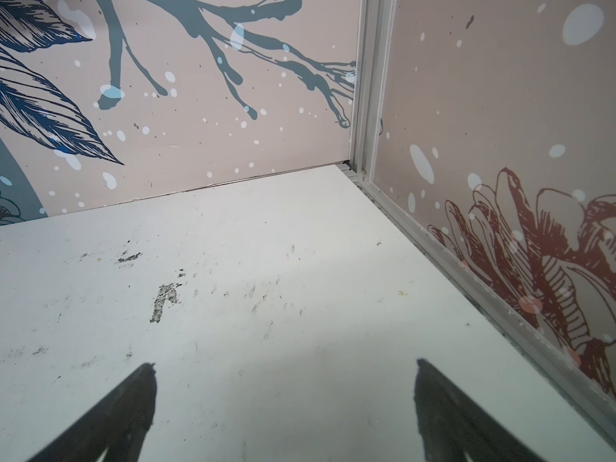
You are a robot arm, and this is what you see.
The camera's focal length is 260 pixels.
Camera-wise, the surface at (547,148) or the surface at (100,155), which is closer?
Answer:
The surface at (547,148).
From the viewpoint of this shot, is the surface at (206,266) under 9 in away?
Answer:
No.
Which of the surface at (409,281) and the surface at (67,241) is the camera farther from?
Answer:
The surface at (67,241).
Quick sanity check: the surface at (25,241) more than 21 in out from the camera?
Answer:
No.
Depth of the surface at (545,446) from the viewer? No need to be exact.
Answer:
About 7 in.
